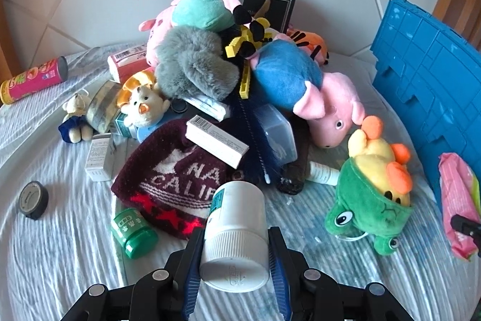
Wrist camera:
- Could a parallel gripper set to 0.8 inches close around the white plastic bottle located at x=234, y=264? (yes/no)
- no
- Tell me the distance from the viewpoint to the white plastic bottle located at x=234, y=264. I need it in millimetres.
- around 91 millimetres
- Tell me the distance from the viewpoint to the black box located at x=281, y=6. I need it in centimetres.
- around 41.5 centimetres
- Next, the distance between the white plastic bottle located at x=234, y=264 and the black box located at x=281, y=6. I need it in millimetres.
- around 568 millimetres
